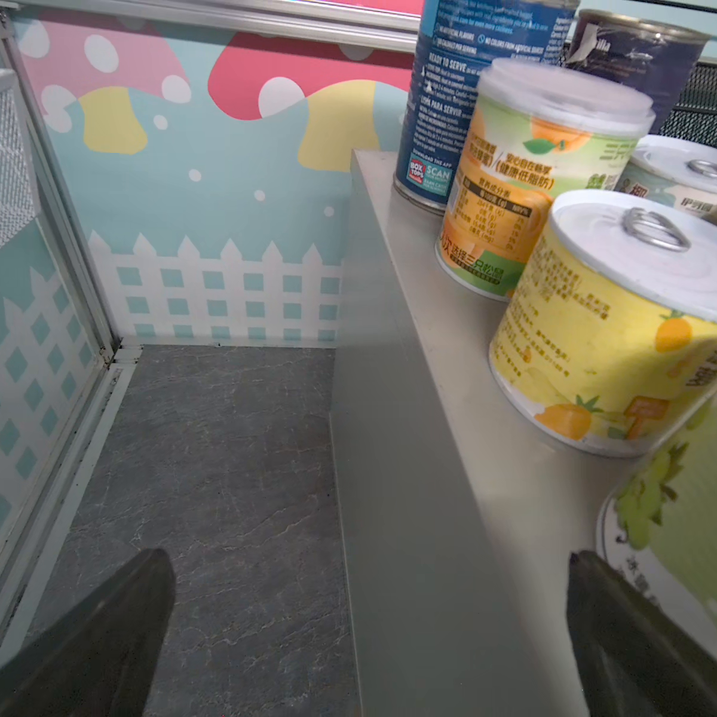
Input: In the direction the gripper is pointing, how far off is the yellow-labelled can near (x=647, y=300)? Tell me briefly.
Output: I'd say 42 millimeters.
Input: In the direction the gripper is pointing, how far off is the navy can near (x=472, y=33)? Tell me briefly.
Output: I'd say 191 millimeters.
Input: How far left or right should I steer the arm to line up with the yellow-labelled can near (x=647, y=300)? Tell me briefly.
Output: 79 millimeters to the right.
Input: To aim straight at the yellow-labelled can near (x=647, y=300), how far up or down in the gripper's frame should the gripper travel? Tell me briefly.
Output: About 49 millimeters up.
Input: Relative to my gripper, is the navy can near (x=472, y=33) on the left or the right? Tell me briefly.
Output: Right, I think.
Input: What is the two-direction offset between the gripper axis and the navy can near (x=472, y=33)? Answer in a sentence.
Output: Move the gripper 58 millimeters to the right and 130 millimeters up.
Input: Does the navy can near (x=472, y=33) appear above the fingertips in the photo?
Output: Yes.
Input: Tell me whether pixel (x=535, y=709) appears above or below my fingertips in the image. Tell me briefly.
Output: In the image, pixel (x=535, y=709) is below the fingertips.
